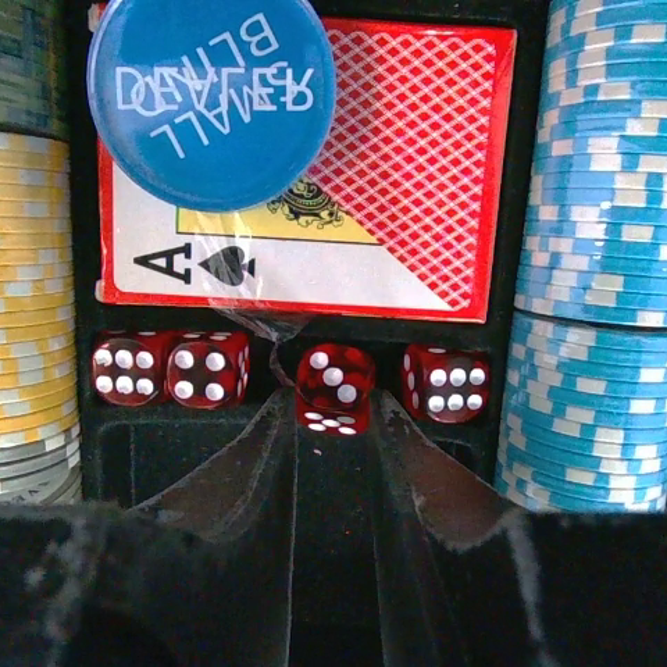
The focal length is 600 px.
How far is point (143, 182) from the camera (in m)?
0.123
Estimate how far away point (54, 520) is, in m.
0.034
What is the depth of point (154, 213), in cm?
13.5
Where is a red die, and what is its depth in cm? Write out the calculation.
Location: (446, 375)
Opposite edges: (403, 379), (488, 392)
Size in pixels = sqrt((488 - 403)**2 + (392 - 379)**2) = 86 px
True size ~ 2.1 cm
Distance = focal length * true size / size in pixels = 600 * 2.1 / 86 = 14.7 cm
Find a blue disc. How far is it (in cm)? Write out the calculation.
Location: (210, 77)
Opposite edges: (91, 105), (334, 105)
Size in pixels = 334 - 91 = 243 px
True size ~ 4.9 cm
Distance = focal length * true size / size in pixels = 600 * 4.9 / 243 = 12.1 cm
